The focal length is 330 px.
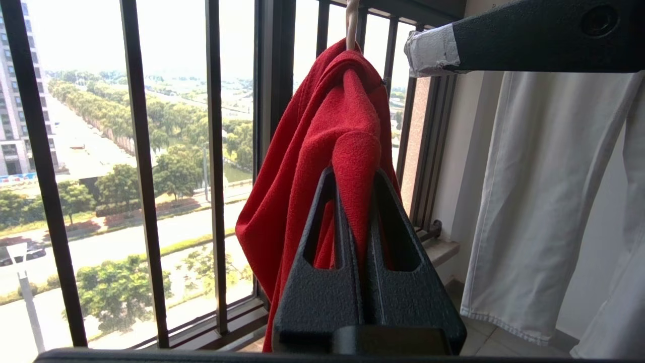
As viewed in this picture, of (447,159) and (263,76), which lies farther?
(447,159)

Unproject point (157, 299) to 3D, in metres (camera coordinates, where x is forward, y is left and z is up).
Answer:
(0.644, 0.332, -0.229)

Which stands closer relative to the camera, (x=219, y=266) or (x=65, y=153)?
(x=65, y=153)

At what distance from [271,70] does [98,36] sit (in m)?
0.320

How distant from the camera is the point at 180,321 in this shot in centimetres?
72.7

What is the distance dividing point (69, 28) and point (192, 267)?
489 millimetres

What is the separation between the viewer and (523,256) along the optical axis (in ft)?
2.255

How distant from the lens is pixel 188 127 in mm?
667

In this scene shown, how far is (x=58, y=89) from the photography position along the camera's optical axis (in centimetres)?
51.4

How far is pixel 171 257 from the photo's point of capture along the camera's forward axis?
0.683m

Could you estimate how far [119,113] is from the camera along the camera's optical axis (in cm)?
57.8

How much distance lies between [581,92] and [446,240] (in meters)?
0.909

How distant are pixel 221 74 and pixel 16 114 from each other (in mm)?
346

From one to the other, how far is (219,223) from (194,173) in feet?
0.391

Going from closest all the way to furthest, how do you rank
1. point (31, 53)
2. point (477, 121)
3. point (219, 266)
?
point (31, 53), point (219, 266), point (477, 121)

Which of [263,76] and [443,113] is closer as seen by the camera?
[263,76]

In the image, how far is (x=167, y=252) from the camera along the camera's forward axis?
67.3 centimetres

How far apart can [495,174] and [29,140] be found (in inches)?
33.25

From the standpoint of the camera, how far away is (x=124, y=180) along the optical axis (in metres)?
0.600

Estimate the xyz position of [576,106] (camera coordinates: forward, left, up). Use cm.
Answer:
(58.0, -44.6, 13.8)

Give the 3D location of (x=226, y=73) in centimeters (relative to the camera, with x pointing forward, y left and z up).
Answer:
(70.5, 21.3, 23.8)

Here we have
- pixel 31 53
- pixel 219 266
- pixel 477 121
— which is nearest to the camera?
pixel 31 53

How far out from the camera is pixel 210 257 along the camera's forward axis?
2.448 feet
